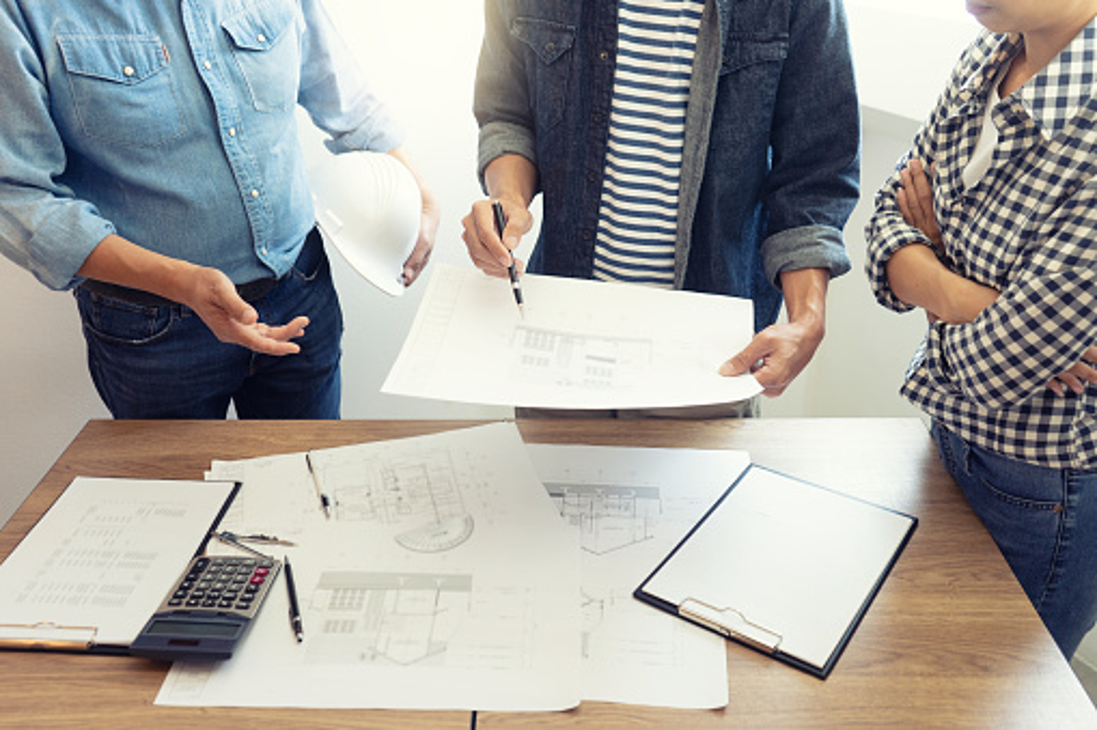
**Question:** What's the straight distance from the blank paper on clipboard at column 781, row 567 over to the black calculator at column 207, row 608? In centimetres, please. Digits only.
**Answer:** 61.6

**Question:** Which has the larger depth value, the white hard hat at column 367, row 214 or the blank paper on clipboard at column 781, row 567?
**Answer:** white hard hat

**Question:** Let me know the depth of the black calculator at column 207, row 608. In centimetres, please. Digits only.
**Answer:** 140.7

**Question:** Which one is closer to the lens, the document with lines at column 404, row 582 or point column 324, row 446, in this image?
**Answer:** document with lines at column 404, row 582

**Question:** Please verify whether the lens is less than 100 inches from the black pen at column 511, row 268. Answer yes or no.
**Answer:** yes

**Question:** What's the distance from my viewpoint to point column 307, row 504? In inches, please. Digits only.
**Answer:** 62.1

